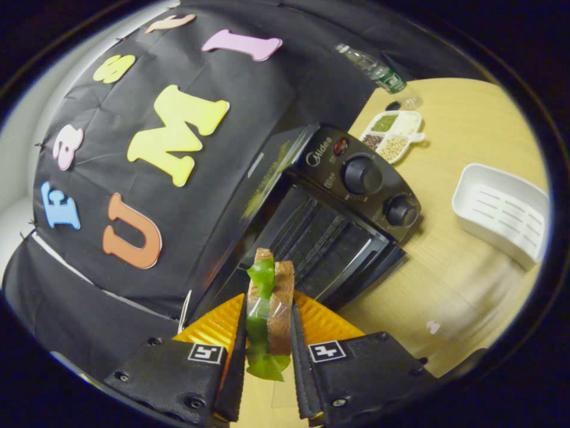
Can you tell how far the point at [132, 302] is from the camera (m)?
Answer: 0.800 metres
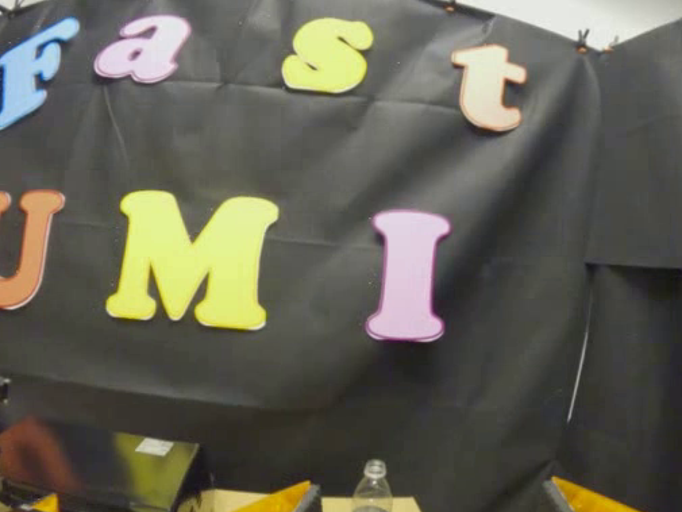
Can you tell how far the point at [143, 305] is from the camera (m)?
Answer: 0.836 metres
